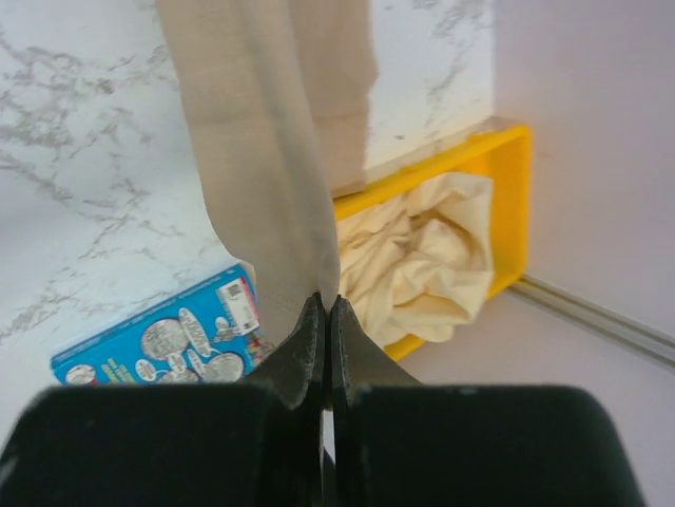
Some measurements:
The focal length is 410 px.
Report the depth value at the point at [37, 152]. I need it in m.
0.327 meters.
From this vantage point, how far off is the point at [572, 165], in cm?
52.7 centimeters.
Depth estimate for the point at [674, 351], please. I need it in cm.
49.6 centimeters.
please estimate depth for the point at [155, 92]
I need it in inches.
14.0 inches.
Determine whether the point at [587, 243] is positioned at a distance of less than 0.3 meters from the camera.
Nope.
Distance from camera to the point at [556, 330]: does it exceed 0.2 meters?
Yep.
